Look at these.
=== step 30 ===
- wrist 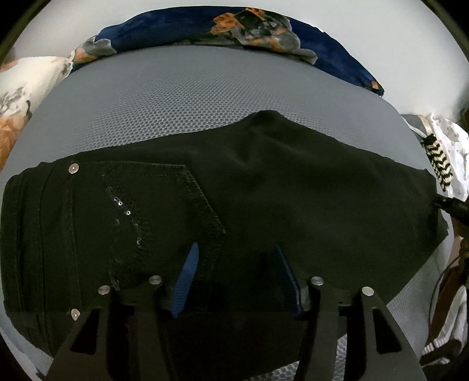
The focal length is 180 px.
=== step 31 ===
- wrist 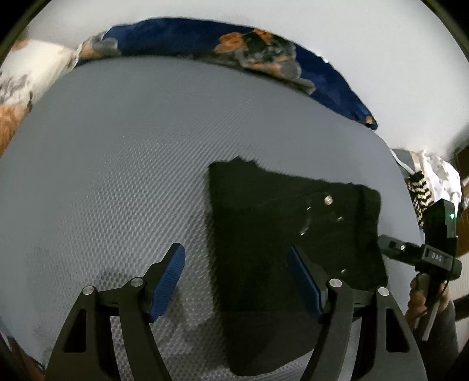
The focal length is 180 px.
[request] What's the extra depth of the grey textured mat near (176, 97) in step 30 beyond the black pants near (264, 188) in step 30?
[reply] 6.0 centimeters
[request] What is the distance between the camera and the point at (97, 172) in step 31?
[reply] 18.7 centimeters
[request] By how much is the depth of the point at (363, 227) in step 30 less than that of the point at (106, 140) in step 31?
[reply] 5.7 centimeters
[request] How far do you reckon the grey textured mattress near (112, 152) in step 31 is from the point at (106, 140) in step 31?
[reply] 3.0 centimeters
